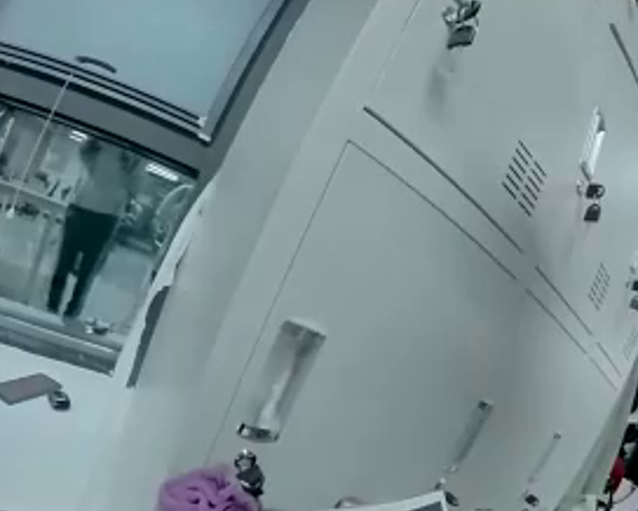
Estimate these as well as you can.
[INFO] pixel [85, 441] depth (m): 0.578
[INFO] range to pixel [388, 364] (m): 0.325
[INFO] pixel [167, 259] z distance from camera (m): 0.554
